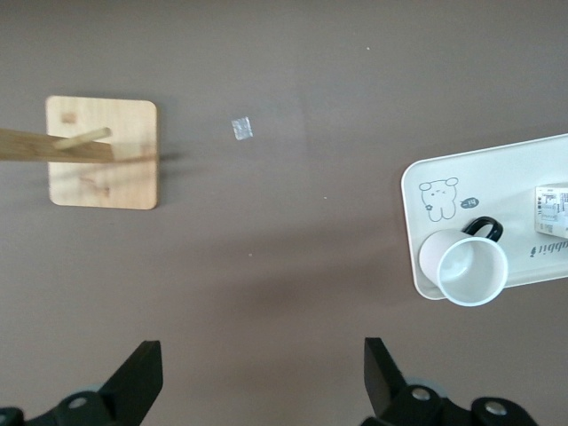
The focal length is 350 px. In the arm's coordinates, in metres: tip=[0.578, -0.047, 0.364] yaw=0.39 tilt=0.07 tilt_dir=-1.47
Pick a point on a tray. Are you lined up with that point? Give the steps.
Tray: pixel (418, 192)
Going straight down, the gripper lands at: (284, 221)
Error right in the image ≈ 0.205 m
Error up in the image ≈ 0.040 m
Image right, in the arm's axes = (cos(yaw), sin(yaw)) = (cos(0.39), sin(0.39)) = (0.925, 0.380)
Image up, in the arm's axes = (-sin(yaw), cos(yaw)) = (-0.380, 0.925)
Move = error right × image right + error up × image up = 0.205 × (0.925, 0.380) + 0.040 × (-0.380, 0.925) = (0.174, 0.115) m
New position = tip + move = (0.578, -0.047) + (0.174, 0.115) = (0.752, 0.068) m
Length of the move = √(0.174² + 0.115²) = 0.209 m
Lined up (within 0.02 m)? 0.209 ≥ 0.02, so no
